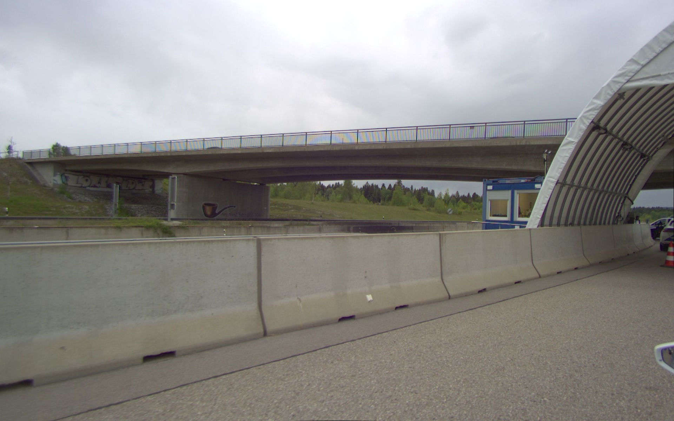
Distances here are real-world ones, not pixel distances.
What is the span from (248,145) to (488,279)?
3067cm

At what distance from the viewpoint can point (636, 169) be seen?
15.6 metres

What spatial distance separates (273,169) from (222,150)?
737cm

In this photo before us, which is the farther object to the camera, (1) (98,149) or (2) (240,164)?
(1) (98,149)

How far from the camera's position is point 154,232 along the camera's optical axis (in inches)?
830

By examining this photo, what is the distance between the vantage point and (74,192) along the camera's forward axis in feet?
165

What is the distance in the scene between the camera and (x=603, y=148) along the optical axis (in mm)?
11586

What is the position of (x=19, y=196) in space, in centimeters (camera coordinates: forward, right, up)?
(4318, -3994, 198)

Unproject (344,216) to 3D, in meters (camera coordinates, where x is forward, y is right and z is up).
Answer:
(64.24, 0.95, -0.70)

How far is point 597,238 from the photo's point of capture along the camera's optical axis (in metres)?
11.7

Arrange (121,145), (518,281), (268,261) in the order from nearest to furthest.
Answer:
(268,261) < (518,281) < (121,145)

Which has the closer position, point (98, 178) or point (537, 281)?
point (537, 281)

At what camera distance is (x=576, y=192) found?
1185 cm

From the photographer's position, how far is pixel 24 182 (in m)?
48.1

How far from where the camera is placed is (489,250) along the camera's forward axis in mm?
7290

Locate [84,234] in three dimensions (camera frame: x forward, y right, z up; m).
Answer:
(18.73, -13.80, -1.13)

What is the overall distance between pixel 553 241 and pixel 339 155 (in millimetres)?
24133

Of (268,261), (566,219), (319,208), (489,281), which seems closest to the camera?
(268,261)

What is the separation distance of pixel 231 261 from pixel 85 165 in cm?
5704

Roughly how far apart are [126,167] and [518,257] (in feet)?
161

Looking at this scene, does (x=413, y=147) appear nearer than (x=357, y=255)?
No

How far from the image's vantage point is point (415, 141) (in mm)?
29891

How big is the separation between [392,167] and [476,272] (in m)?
28.9
